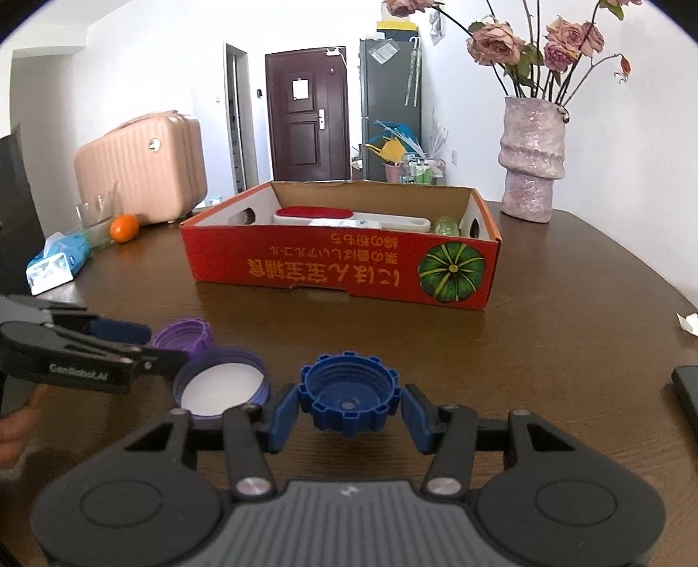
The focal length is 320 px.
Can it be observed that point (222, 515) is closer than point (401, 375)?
Yes

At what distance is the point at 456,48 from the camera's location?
1.32 meters

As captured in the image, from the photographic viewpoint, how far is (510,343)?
0.25m

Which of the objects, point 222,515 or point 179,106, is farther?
point 179,106

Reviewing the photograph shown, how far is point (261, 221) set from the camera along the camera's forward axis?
0.46 metres

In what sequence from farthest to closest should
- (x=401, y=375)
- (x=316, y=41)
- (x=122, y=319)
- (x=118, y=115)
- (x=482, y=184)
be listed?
(x=316, y=41) → (x=118, y=115) → (x=482, y=184) → (x=122, y=319) → (x=401, y=375)

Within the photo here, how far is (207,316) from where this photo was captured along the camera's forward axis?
11.61 inches

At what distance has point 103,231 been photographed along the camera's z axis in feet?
1.68

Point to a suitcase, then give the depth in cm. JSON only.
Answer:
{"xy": [144, 166], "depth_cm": 50.7}

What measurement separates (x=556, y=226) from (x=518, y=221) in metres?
0.09

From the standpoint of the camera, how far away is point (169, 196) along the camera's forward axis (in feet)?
1.81

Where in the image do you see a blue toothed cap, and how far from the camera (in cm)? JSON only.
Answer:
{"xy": [349, 393], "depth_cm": 15.3}

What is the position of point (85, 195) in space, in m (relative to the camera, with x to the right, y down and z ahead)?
(-0.607, -0.274, 0.515)

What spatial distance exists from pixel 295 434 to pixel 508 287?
0.885ft

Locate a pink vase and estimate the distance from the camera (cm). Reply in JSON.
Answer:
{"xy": [532, 170], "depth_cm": 48.1}

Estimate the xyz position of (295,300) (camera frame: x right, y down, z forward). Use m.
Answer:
(-0.054, -0.014, 0.312)

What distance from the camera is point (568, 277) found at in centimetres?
34.7

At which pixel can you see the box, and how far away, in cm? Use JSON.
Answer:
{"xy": [340, 266], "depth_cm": 29.7}

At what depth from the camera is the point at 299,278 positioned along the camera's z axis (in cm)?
31.7

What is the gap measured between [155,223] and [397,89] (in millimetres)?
2764

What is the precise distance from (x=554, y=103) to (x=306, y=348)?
0.60 meters

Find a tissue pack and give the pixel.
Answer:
(57, 262)
